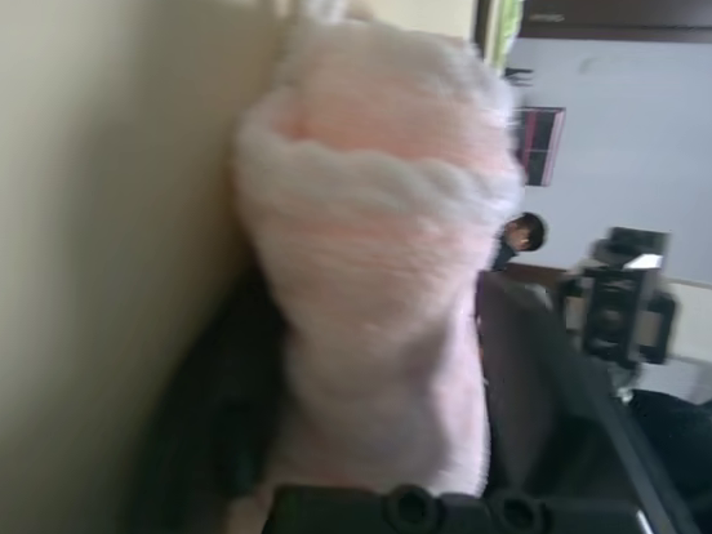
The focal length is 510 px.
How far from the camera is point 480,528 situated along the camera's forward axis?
6.1 cm

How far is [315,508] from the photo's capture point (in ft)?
0.199

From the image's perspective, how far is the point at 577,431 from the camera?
0.085 m

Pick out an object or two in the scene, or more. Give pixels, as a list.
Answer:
- towel (377,263)

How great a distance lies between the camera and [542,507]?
64 millimetres

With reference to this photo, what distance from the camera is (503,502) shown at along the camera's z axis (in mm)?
63

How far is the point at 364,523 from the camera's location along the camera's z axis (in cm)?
6.0
